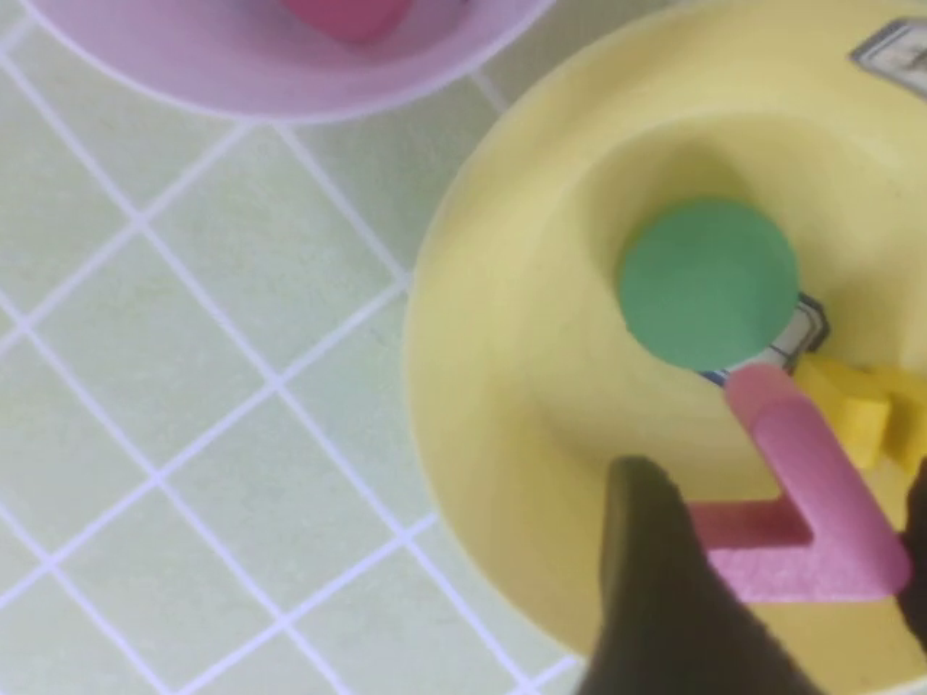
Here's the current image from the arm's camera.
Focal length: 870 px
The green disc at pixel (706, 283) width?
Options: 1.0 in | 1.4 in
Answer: 1.4 in
